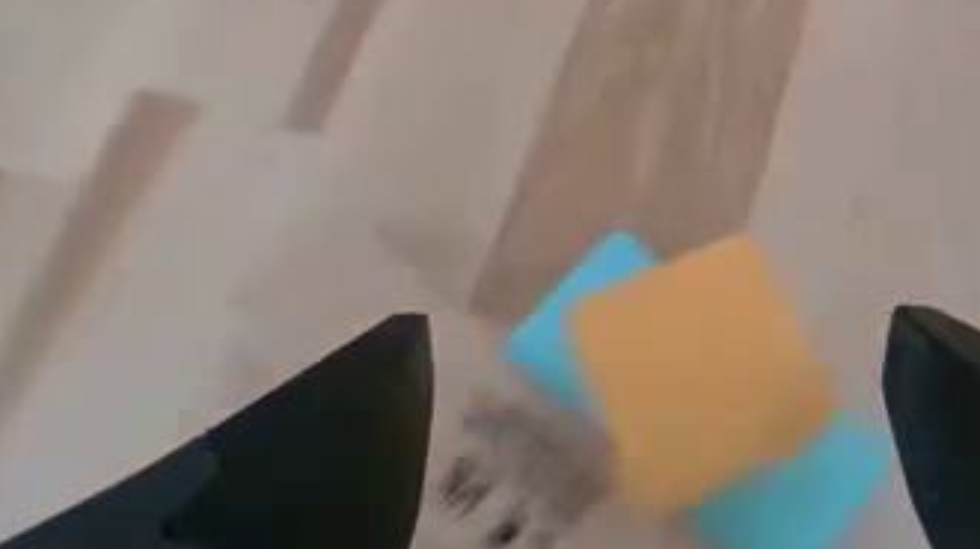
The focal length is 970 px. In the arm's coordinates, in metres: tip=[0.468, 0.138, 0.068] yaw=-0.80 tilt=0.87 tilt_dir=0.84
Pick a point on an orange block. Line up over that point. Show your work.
Orange block: at (708, 375)
Where the gripper would land: (659, 414)
Gap right in the image ≈ 0.007 m
Gap up in the image ≈ 0.006 m
Image right, in the arm's axes = (cos(yaw), sin(yaw)) = (cos(-0.80), sin(-0.80)) = (0.697, -0.717)
Image up, in the arm's axes = (-sin(yaw), cos(yaw)) = (0.717, 0.697)
Move = gap right × image right + gap up × image up = 0.007 × (0.697, -0.717) + 0.006 × (0.717, 0.697) = (0.009, -0.001) m
New position = tip + move = (0.468, 0.138) + (0.009, -0.001) = (0.477, 0.137) m
Length of the move = √(0.009² + (-0.001)²) = 0.009 m
Lined up already (within 0.02 m)? 0.009 < 0.02, so yes
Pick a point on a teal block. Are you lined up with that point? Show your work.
Teal block: at (541, 351)
Where the gripper would land: (659, 414)
Gap right in the image ≈ -0.019 m
Gap up in the image ≈ 0.020 m
Image right, in the arm's axes = (cos(yaw), sin(yaw)) = (cos(-0.80), sin(-0.80)) = (0.697, -0.717)
Image up, in the arm's axes = (-sin(yaw), cos(yaw)) = (0.717, 0.697)
Move = gap right × image right + gap up × image up = -0.019 × (0.697, -0.717) + 0.020 × (0.717, 0.697) = (0.001, 0.028) m
New position = tip + move = (0.468, 0.138) + (0.001, 0.028) = (0.469, 0.166) m
Length of the move = √(0.001² + 0.028²) = 0.028 m
Lined up (within 0.02 m)? 0.028 ≥ 0.02, so no
